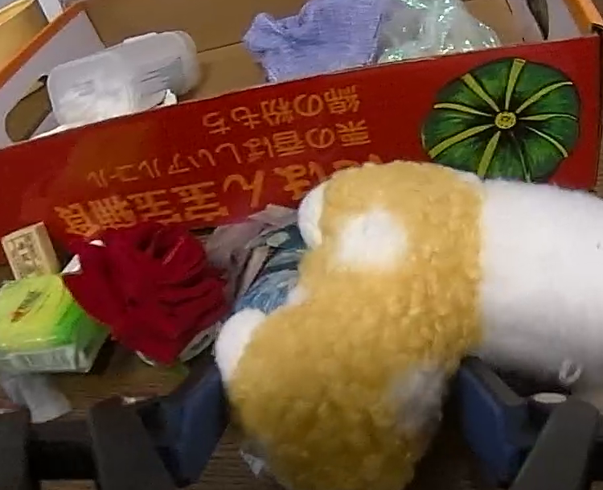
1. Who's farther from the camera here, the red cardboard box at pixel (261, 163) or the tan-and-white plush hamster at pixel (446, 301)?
The red cardboard box is more distant.
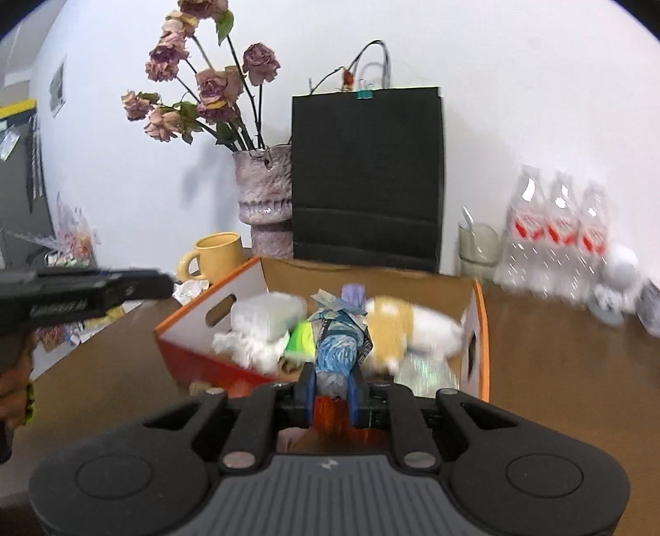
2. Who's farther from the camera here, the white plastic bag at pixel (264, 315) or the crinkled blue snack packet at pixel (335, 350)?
The white plastic bag is more distant.
